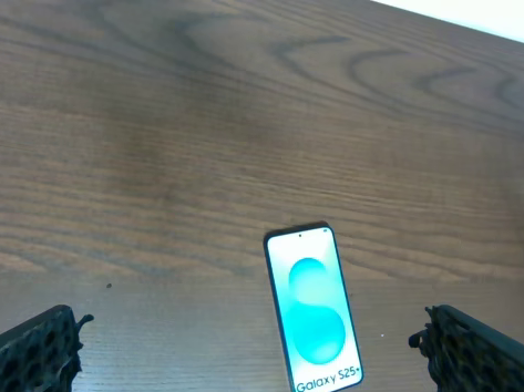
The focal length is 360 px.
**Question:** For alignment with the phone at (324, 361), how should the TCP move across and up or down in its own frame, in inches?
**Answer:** 2.8 in right, 8.5 in down.

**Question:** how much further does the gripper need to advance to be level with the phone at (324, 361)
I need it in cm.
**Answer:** 16.9 cm.

